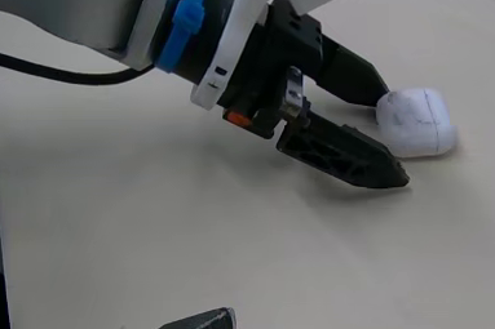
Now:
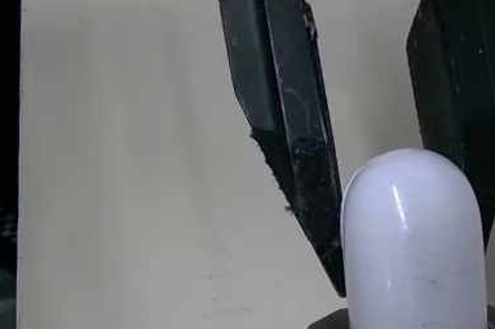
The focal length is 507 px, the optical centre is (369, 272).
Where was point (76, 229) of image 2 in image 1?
[74, 253]
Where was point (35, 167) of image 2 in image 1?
[27, 214]
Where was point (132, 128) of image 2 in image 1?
[114, 176]
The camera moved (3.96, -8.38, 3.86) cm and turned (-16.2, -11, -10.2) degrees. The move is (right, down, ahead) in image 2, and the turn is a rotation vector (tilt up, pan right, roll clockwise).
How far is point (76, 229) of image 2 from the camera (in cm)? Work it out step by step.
Same point in image 1: (74, 253)
Lens distortion: small
With the camera's turn undone = (74, 253) rotated by (16.2, 11, 10.2) degrees = (199, 69)
Disparity in y = 69 - 229 = -160 px
Pixels from centre = 69 - 272 = -203 px
Depth = (focal length * move down - pixels from centre * move ahead) / disparity = (507 * (-8.38) - (-203) * 3.86) / (-160) = (-4248.66 - (-783.58)) / (-160) = -3465.08 / (-160) = 21.7 cm
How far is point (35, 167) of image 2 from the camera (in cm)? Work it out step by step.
Same point in image 1: (27, 214)
Lens distortion: too large to triangulate
Depth by eye ≈ 22.8 cm
